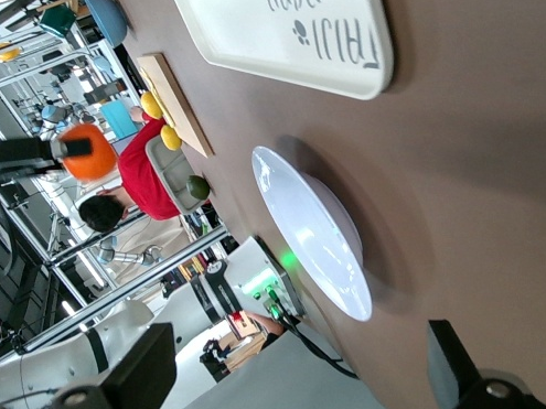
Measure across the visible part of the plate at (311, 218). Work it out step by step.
Physical span ≈ 19.2 cm
Opposite edges: (265, 147), (371, 312)
Span in pixels = √((371 − 265)² + (312 − 147)²) = 196 px
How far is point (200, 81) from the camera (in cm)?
68.5
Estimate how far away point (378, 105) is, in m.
0.281
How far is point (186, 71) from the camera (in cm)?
73.7
